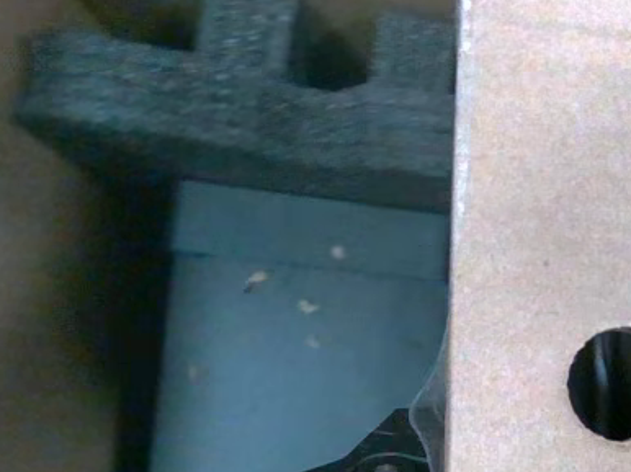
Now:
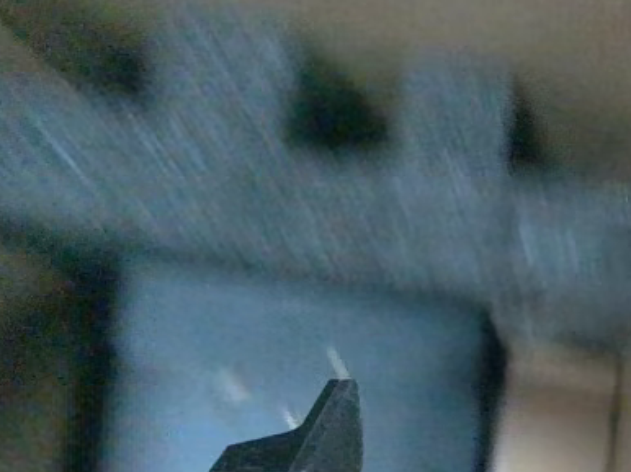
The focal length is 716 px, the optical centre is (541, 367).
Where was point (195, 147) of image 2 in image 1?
[228, 85]
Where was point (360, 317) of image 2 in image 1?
[354, 222]
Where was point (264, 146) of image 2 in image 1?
[275, 83]
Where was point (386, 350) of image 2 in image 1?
[375, 247]
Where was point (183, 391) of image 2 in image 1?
[224, 283]
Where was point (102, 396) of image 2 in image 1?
[164, 287]
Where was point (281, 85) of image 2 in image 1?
[286, 40]
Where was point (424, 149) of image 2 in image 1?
[390, 83]
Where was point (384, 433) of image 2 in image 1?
[376, 313]
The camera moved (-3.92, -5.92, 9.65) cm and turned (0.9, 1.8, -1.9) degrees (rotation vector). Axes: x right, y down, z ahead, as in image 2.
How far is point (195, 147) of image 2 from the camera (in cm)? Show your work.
In image 1: (228, 85)
Lens distortion: small
Corrected for the turn = (228, 85) rotated by (-0.9, -1.8, 1.9) degrees = (212, 83)
Shift in y = 83 - 147 = -64 px
Pixels from centre = 83 - 367 = -284 px
Depth = (focal length * move down - pixels from centre * move ahead) / shift = (716 * (-5.92) - (-284) * 9.65) / (-64) = (-4238.72 - (-2740.6)) / (-64) = -1498.12 / (-64) = 23.4 cm
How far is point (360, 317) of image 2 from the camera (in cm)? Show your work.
In image 1: (354, 222)
Lens distortion: small
Corrected for the turn = (354, 222) rotated by (-0.9, -1.8, 1.9) degrees = (335, 226)
Shift in y = 226 - 317 = -91 px
Pixels from centre = 226 - 367 = -141 px
Depth = (focal length * move down - pixels from centre * move ahead) / shift = (716 * (-5.92) - (-141) * 9.65) / (-91) = (-4238.72 - (-1360.65)) / (-91) = -2878.07 / (-91) = 31.6 cm
